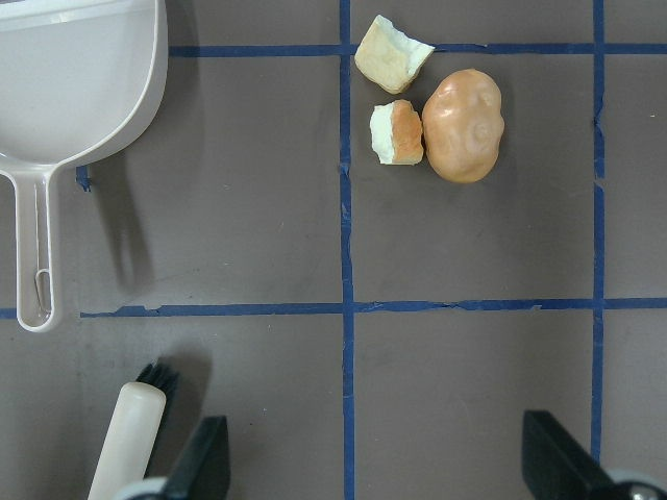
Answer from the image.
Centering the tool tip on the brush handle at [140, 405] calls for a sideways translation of 183 mm left.
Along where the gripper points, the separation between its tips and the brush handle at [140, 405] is 251 mm.
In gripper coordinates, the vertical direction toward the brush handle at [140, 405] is down.
